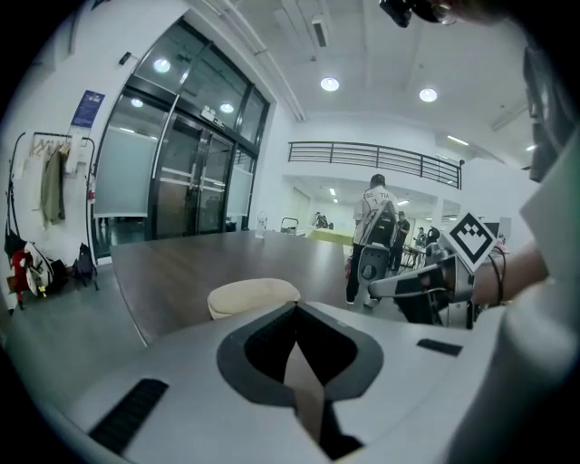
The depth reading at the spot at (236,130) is 9.3 ft.
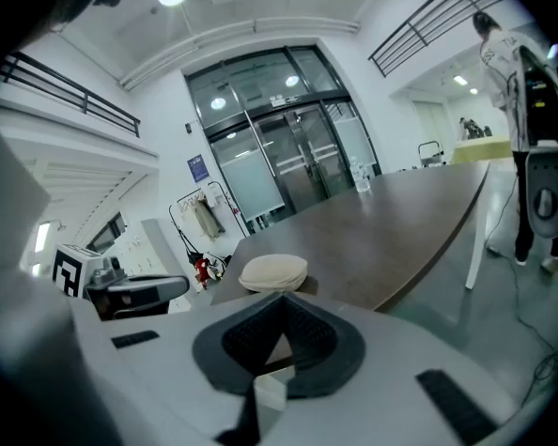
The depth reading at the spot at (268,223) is 9.8 ft.
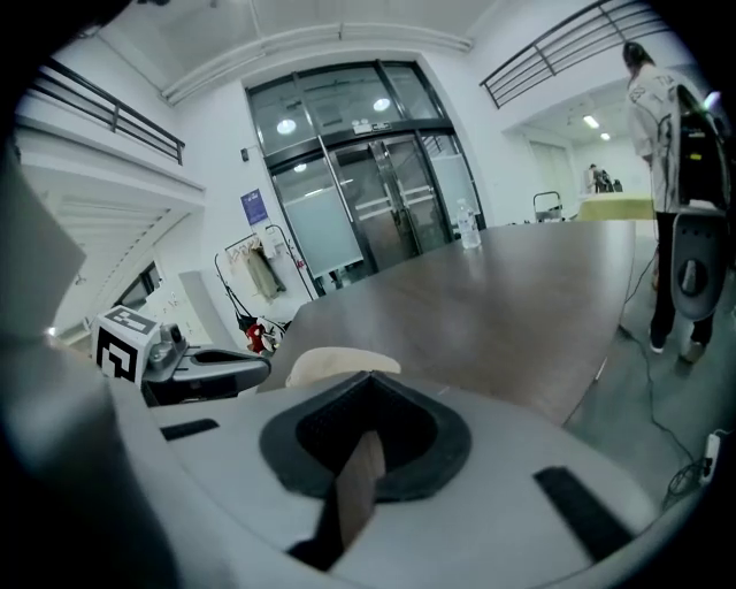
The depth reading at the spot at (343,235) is 8.8 ft.
